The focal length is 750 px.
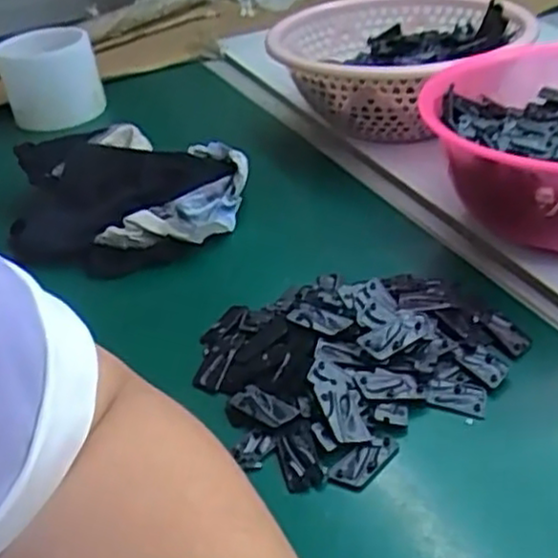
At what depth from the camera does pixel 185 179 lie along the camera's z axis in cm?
51.4

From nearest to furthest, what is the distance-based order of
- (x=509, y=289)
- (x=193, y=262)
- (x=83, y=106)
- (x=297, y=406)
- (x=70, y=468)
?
(x=70, y=468), (x=297, y=406), (x=509, y=289), (x=193, y=262), (x=83, y=106)

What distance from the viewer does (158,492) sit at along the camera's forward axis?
0.236m

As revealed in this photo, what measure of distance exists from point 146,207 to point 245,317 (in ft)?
0.390

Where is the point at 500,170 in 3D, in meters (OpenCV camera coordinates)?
(0.115, -0.056, 0.388)

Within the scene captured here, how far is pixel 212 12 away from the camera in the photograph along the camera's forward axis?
95.1 cm

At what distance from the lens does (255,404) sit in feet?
1.216

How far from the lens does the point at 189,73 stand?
0.805 meters

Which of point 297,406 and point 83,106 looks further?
point 83,106

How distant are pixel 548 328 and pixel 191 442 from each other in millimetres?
219

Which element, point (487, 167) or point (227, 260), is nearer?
point (487, 167)

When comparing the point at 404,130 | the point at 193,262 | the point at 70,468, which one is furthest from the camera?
the point at 404,130

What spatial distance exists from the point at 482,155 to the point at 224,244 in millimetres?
193

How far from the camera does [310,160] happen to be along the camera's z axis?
604mm

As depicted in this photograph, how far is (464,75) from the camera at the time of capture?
501 mm

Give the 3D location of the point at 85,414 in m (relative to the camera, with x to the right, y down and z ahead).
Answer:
(-0.065, 0.046, 0.250)

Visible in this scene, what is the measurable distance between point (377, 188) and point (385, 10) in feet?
0.698

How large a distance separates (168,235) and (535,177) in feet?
0.762

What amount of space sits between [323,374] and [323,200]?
222mm

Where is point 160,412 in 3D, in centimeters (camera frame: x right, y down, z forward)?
(-4.4, 5.0, 27.6)

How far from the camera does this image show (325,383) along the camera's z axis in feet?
1.190

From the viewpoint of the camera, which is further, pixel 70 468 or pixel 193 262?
pixel 193 262

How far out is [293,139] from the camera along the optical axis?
637mm
